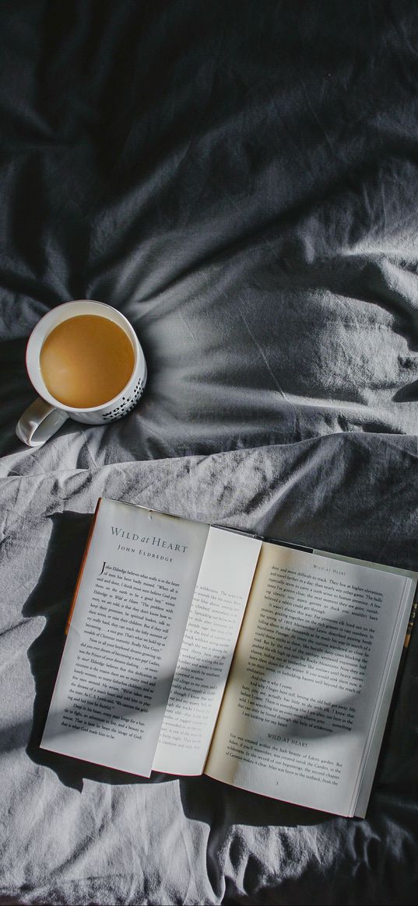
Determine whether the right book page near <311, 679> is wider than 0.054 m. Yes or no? Yes.
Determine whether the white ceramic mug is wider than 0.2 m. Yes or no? No.
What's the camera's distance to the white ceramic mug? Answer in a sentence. It's roughly 0.911 m from the lens.
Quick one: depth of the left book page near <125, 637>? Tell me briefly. 0.887 m, roughly.
